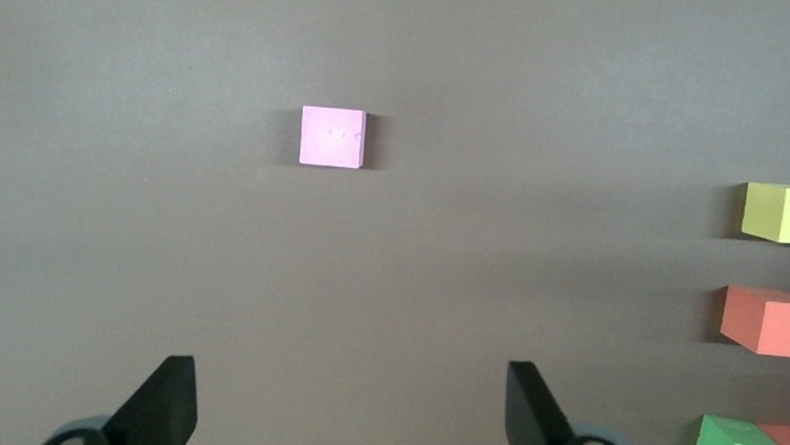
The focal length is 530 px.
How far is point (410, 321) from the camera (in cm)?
62.9
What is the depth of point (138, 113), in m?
0.605
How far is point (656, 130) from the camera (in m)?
0.603
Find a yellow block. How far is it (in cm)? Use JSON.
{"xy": [779, 210], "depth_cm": 55.5}
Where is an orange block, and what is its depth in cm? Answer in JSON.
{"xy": [770, 322], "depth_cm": 56.1}
